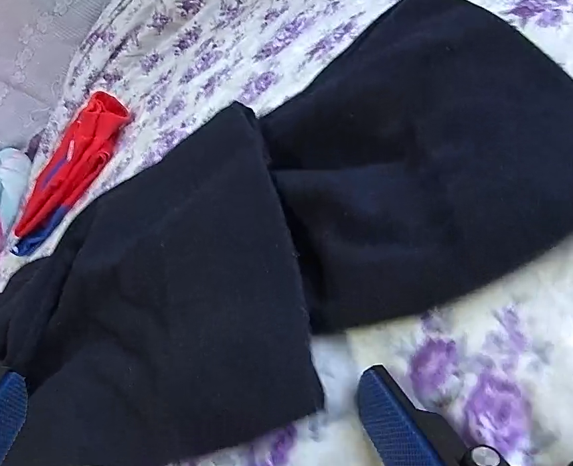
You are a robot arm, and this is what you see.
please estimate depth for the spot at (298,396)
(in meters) ~0.114 m
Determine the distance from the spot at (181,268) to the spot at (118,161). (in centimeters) ~33.0 cm
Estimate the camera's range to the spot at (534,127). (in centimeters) ~10.5 cm
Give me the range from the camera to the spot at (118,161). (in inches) ~17.6 in
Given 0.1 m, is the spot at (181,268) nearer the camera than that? No
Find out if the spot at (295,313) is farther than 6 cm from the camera Yes
